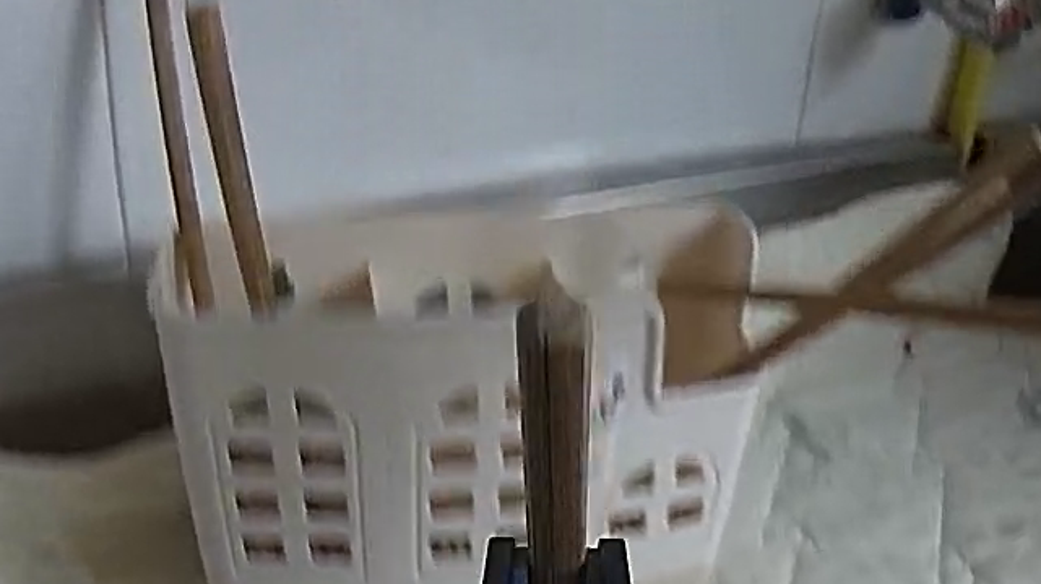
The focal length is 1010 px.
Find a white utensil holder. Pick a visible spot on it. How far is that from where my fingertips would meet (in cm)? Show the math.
Where the fingertips would meet: at (560, 578), depth ~ 13.1 cm
White utensil holder: at (349, 433), depth ~ 29.0 cm
Forward = object depth - fingertip depth = 29.0 - 13.1 = 15.9 cm
Right of the fingertips ~ -6.2 cm
Down from the fingertips ~ 0.0 cm
Straight-line distance = sqrt(forward**2 + right**2 + down**2) = sqrt(15.9**2 + (-6.2)**2 + 0.0**2) = 17.1 cm
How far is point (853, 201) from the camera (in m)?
0.51
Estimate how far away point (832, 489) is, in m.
0.44
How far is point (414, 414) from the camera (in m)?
0.29
